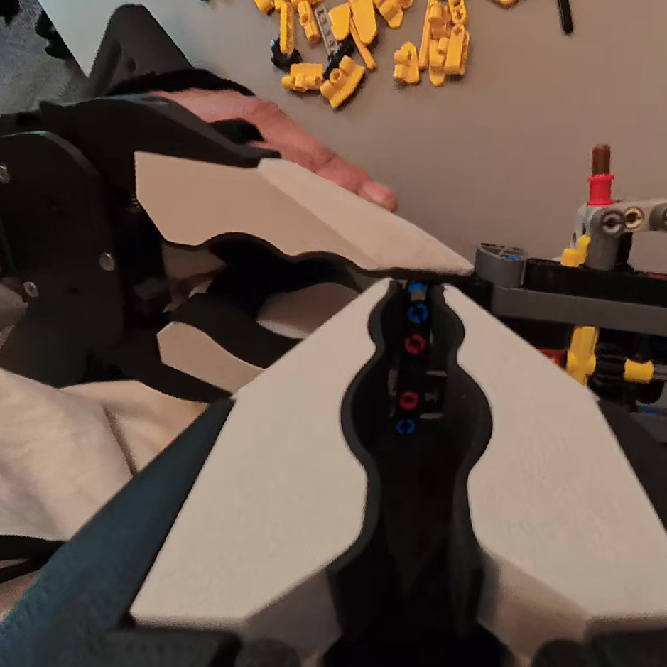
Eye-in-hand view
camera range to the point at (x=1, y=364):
52 cm.
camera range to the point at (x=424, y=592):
26 cm.
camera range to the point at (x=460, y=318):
12 cm.
